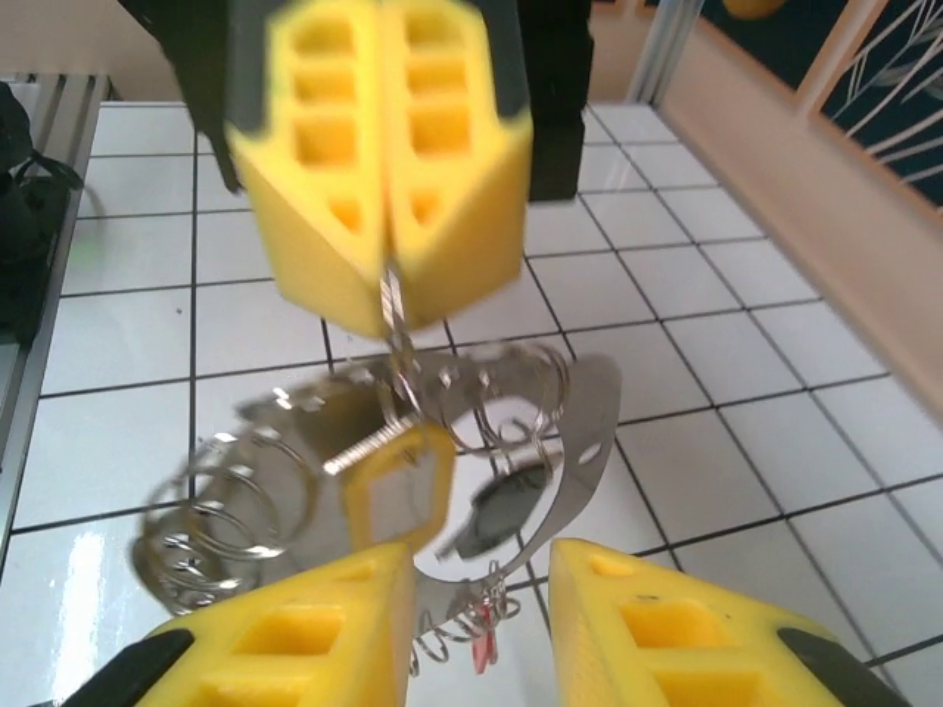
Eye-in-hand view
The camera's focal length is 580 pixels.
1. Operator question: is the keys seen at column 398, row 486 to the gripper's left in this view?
Yes
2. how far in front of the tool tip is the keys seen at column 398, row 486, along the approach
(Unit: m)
Roughly 0.016 meters
